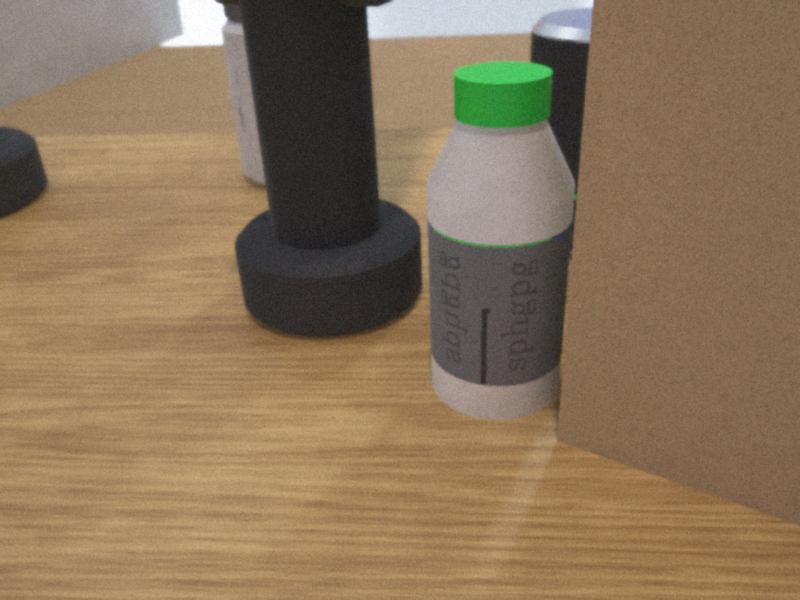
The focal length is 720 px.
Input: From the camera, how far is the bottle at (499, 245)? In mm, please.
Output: 223 millimetres
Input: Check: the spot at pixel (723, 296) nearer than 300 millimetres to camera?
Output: yes
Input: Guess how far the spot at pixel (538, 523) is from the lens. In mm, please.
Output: 215 millimetres
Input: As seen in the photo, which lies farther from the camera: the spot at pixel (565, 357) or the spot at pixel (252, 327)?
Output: the spot at pixel (252, 327)
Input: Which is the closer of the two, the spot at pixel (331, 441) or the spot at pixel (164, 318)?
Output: the spot at pixel (331, 441)
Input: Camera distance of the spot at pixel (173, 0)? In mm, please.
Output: 4927 millimetres
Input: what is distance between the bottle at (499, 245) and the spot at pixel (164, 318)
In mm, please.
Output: 178 millimetres
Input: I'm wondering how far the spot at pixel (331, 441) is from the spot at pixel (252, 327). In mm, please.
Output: 89 millimetres
